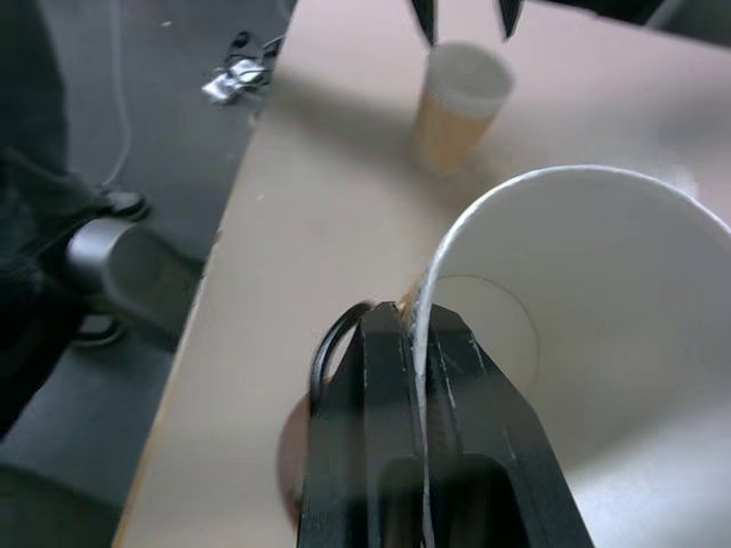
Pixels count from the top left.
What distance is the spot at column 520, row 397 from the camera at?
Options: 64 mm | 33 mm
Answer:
64 mm
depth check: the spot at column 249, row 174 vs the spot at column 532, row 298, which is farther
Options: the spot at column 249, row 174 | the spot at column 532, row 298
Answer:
the spot at column 249, row 174
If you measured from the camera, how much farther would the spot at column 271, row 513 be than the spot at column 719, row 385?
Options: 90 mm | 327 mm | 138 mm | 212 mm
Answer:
138 mm
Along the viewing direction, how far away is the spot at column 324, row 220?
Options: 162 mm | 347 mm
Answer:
347 mm
